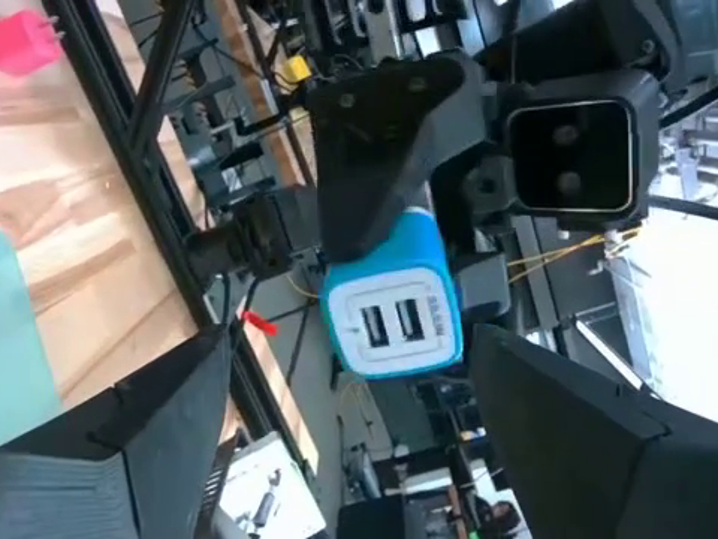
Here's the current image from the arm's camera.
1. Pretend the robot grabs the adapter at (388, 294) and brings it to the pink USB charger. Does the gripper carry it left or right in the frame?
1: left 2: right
1
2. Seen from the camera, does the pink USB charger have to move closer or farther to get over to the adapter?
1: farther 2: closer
2
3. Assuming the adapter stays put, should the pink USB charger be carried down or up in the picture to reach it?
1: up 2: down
2
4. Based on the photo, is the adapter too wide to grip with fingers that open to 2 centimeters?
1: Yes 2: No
1
